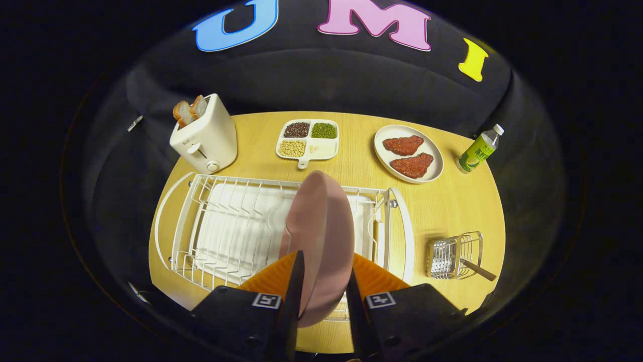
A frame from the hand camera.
pixel of the dish rack: (226, 225)
